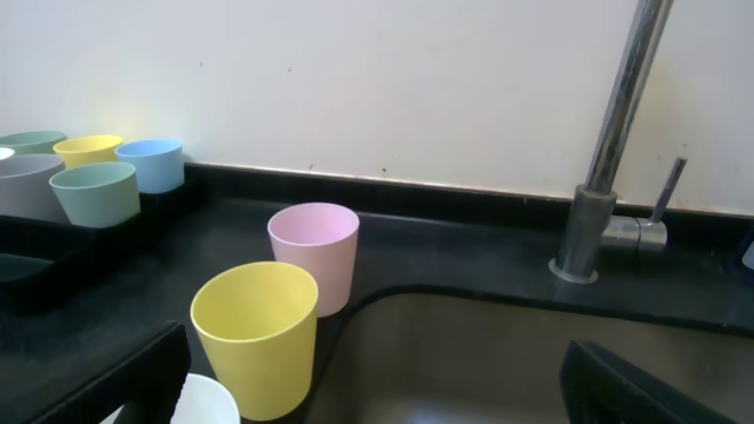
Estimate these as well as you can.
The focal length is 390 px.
If I drag the faucet at (x=595, y=229) straight away from the yellow cup at (x=255, y=304), which way does it move in the image, left or right?
Answer: right
If the yellow cup at (x=255, y=304) and the faucet at (x=595, y=229) exchange spots in this image, where does the yellow cup at (x=255, y=304) sit relative to the faucet at (x=595, y=229), right or left?
Answer: right
From the camera's view, which side of the gripper, right or left, is opposite the side the pink cup at (x=312, y=229) is on?
Answer: right
